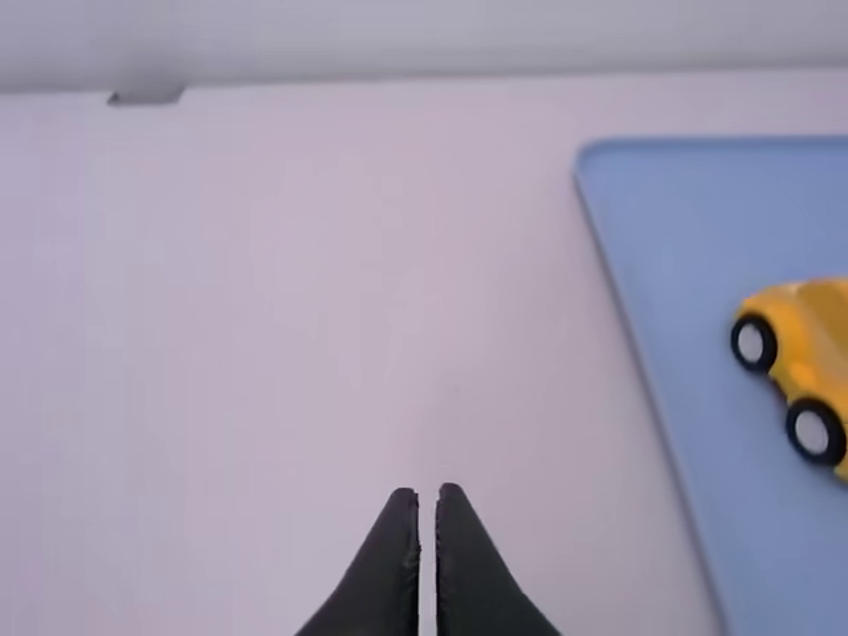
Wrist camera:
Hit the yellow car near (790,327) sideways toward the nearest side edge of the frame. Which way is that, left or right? Right
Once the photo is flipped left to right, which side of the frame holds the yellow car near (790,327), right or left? Left
